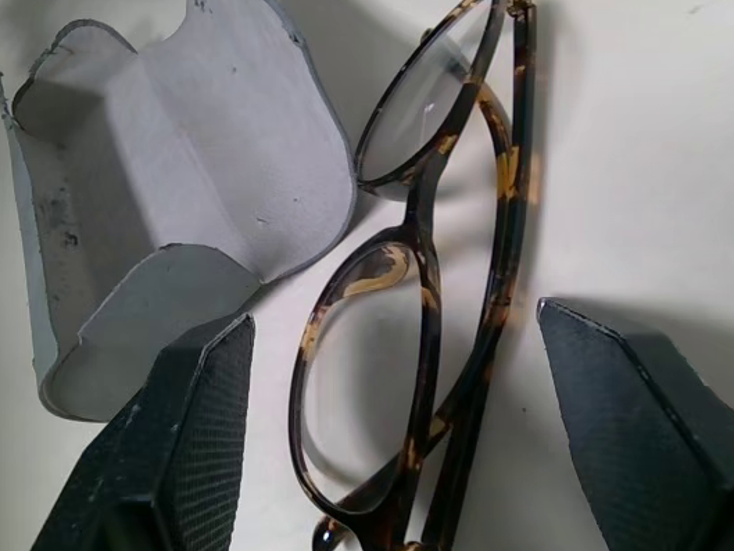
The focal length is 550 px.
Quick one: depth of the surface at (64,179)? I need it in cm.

Roughly 20.4 cm from the viewpoint.

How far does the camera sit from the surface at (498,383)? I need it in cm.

Around 10.7 cm.

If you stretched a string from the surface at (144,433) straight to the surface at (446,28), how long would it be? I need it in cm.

I get 12.1 cm.

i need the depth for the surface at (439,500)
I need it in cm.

10.2 cm from the camera.

